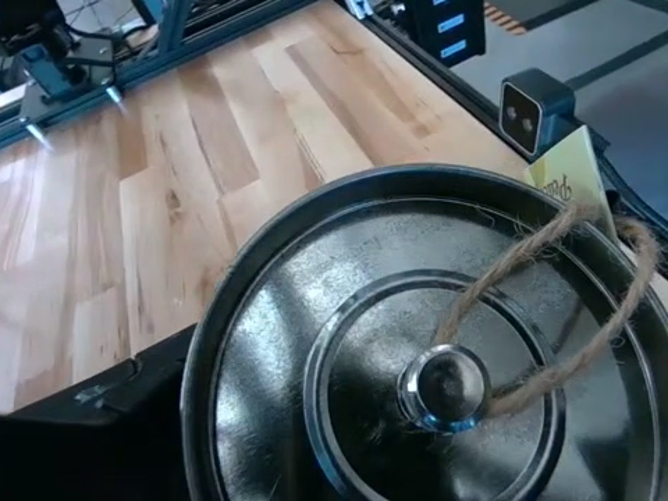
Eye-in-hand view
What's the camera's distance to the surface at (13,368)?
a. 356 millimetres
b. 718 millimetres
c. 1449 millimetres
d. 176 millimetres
a
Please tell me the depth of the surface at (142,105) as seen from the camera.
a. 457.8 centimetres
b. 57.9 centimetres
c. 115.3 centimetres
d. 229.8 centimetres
b
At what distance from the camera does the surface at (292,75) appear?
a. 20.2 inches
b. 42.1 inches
a
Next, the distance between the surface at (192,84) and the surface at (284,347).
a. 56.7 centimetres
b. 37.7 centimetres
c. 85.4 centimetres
a
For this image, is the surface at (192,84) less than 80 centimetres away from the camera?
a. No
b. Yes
b
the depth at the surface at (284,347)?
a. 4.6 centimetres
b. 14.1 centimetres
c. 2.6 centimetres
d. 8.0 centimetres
d
